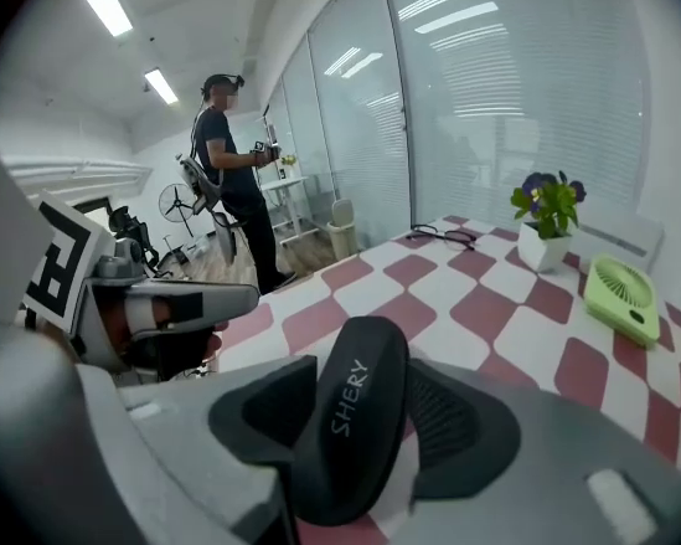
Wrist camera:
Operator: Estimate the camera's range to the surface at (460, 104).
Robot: 56 centimeters
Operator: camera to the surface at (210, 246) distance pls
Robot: 343 centimeters
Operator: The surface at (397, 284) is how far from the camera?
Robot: 27 centimeters
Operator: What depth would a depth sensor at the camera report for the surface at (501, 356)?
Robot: 14 centimeters
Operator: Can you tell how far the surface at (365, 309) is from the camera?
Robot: 24 centimeters
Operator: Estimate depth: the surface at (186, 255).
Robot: 293 centimeters
